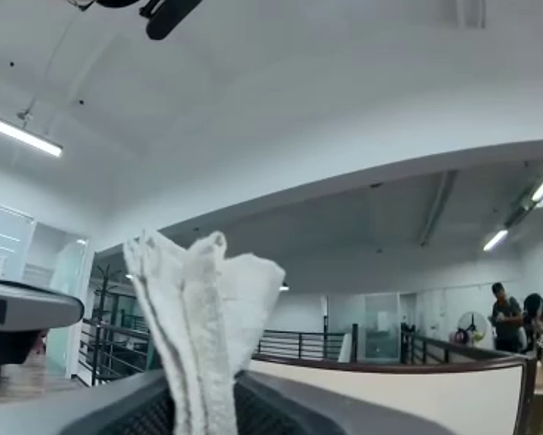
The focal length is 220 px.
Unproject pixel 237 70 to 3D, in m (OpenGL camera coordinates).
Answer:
(-0.309, 1.706, -2.411)

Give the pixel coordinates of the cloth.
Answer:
(197, 366)

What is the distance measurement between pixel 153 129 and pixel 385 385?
3678mm

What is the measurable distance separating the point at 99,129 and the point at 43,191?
1.314 meters

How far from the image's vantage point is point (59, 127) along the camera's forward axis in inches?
93.30

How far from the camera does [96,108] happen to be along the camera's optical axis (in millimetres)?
2392

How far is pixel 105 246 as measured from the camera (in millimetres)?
2760

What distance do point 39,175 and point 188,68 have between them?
107.38 inches

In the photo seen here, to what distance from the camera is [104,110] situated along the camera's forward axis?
8.022ft

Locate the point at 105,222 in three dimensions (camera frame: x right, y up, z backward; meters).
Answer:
(-2.719, 0.005, -3.066)

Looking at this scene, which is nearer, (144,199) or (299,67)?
(299,67)

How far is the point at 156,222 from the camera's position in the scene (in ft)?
7.607

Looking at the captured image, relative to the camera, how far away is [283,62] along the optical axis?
92.01 inches

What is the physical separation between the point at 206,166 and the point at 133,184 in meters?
1.571

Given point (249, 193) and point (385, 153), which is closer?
point (385, 153)

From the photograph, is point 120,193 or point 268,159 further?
point 120,193

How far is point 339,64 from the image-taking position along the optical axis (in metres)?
1.995

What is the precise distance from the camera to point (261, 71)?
8.085ft
